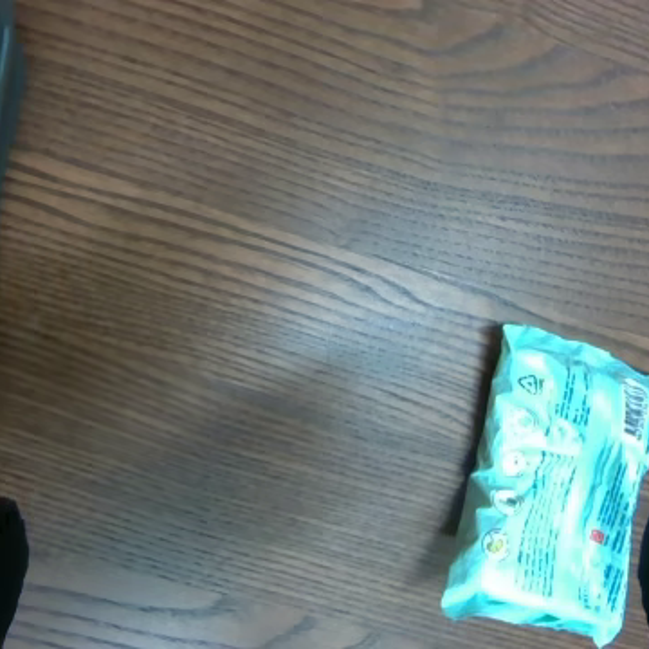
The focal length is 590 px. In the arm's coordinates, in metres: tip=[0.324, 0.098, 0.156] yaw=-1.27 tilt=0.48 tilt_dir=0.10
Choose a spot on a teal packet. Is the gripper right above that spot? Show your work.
Teal packet: at (577, 411)
Where the gripper would land: (282, 406)
Offset right in the image ~ 0.125 m
Offset up in the image ~ 0.000 m
Image right, in the arm's axes = (cos(yaw), sin(yaw)) = (cos(-1.27), sin(-1.27)) = (0.296, -0.955)
Image up, in the arm's axes = (-sin(yaw), cos(yaw)) = (0.955, 0.296)
Move = offset right * image right + offset up * image up = 0.125 * (0.296, -0.955) + 0.000 * (0.955, 0.296) = (0.037, -0.119) m
Goal = tip + move = (0.324, 0.098) + (0.037, -0.119) = (0.361, -0.021) m
Length of the move = sqrt(0.037**2 + (-0.119)**2) = 0.125 m
Lined up (within 0.02 m)? 0.125 >= 0.02, so no
